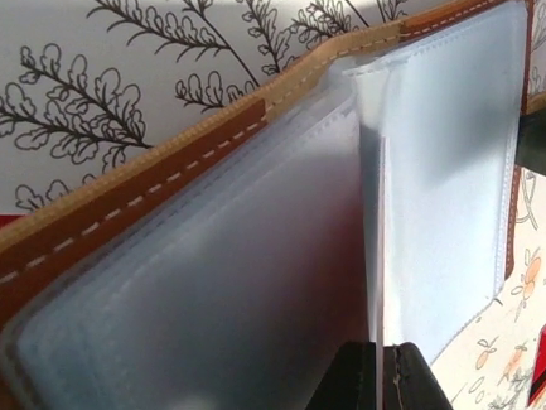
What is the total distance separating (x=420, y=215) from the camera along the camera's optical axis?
0.126 metres

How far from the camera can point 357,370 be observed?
3.15 inches

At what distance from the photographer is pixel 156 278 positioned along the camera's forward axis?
0.233 ft

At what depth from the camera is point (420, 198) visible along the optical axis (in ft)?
0.406

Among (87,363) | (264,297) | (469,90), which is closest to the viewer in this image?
(87,363)

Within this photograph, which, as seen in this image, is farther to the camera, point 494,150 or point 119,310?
point 494,150

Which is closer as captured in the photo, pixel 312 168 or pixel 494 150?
pixel 312 168

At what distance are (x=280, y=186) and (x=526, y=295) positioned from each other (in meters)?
0.176

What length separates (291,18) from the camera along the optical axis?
0.095m

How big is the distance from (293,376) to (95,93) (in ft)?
0.185

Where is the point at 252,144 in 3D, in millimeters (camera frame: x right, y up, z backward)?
(-3, 9, -84)

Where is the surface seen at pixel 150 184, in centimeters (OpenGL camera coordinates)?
(-1.6, 0.3, -7.6)

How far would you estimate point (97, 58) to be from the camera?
0.078 meters

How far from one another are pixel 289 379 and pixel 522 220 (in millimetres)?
130

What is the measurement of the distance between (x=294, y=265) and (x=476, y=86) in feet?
0.226

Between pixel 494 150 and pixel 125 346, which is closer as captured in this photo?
pixel 125 346

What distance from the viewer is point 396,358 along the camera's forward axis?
8.2 centimetres

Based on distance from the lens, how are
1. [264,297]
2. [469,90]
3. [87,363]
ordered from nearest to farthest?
[87,363], [264,297], [469,90]

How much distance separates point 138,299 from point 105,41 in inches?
1.38

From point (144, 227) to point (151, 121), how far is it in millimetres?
20

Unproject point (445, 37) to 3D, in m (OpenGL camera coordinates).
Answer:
(0.038, 0.037, -0.114)

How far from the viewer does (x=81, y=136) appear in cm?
8.0

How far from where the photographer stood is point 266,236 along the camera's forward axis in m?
0.085
